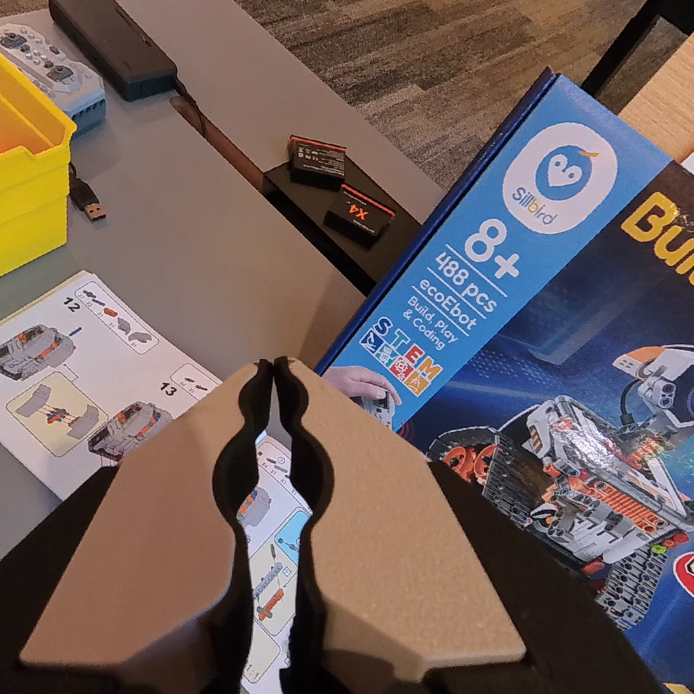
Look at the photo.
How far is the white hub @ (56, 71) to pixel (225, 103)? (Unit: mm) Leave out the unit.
159
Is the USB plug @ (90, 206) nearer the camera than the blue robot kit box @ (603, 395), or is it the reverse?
blue robot kit box
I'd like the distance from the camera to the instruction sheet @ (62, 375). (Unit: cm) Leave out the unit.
32.6
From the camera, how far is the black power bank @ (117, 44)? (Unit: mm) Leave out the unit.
494
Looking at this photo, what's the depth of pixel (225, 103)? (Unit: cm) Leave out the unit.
53.7
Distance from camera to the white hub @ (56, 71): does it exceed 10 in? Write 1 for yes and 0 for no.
1
